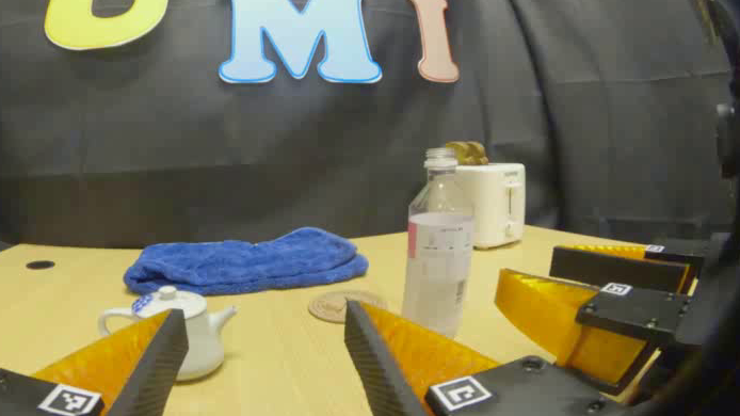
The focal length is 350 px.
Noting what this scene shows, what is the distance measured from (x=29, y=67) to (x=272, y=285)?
745 millimetres

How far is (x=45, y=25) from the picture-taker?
0.390 m

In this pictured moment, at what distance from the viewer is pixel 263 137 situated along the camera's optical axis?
26.84 inches

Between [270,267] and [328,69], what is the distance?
518 millimetres

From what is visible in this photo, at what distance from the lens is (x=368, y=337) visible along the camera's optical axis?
0.122m

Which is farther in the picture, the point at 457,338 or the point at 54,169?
the point at 54,169

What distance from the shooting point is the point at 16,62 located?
371mm

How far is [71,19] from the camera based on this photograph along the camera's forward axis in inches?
16.61

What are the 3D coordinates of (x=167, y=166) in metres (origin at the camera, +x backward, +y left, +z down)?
(-0.599, 0.406, -0.090)

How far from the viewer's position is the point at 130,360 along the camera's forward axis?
0.274ft

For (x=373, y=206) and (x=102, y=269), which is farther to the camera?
(x=373, y=206)

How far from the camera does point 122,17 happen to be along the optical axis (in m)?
0.482

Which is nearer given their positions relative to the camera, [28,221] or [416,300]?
[416,300]

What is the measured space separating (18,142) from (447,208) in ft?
2.672

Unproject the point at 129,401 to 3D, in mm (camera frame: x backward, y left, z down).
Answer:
(-62, 57, 64)

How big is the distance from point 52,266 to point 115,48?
0.546m

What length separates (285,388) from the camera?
24.3cm

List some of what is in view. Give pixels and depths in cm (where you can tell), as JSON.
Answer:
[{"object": "round cork coaster", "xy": [336, 303], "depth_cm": 41.9}, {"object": "bottle", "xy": [438, 257], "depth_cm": 29.5}, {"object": "small white teapot", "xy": [191, 332]}, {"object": "blue towel", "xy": [245, 262], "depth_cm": 49.1}]
